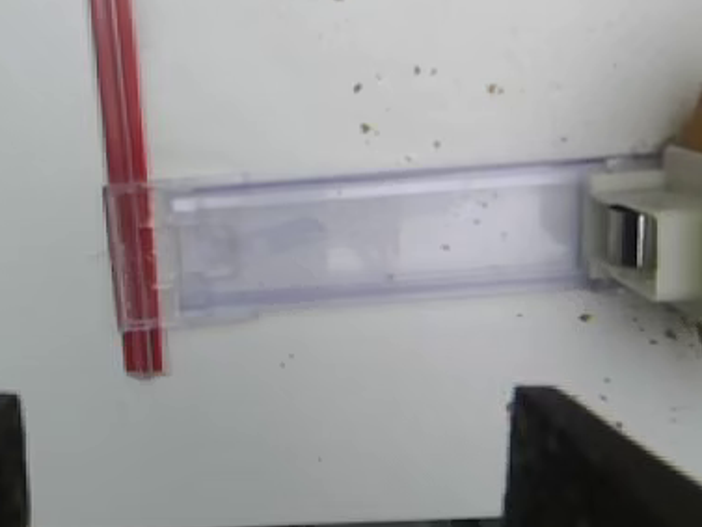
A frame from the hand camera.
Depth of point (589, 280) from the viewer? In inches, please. 9.8in from the camera.
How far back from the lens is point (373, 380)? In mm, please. The camera is 251mm from point (373, 380).
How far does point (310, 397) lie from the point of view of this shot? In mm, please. It's roughly 251mm from the lens.
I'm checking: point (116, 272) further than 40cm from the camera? No.
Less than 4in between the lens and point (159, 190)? No.
